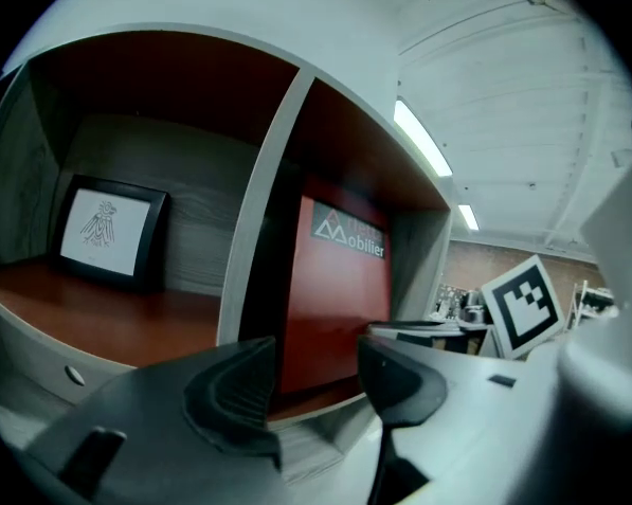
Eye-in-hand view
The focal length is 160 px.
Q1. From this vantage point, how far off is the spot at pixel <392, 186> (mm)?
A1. 194 millimetres.

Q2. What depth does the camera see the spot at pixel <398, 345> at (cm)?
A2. 6.8 centimetres.

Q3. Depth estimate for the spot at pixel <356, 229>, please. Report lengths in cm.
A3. 21.4 centimetres.

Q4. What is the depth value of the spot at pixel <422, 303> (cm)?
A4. 21.3 centimetres.

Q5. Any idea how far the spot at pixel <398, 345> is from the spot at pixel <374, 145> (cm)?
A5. 16.5 centimetres.

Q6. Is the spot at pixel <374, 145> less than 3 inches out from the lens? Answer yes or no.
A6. No.

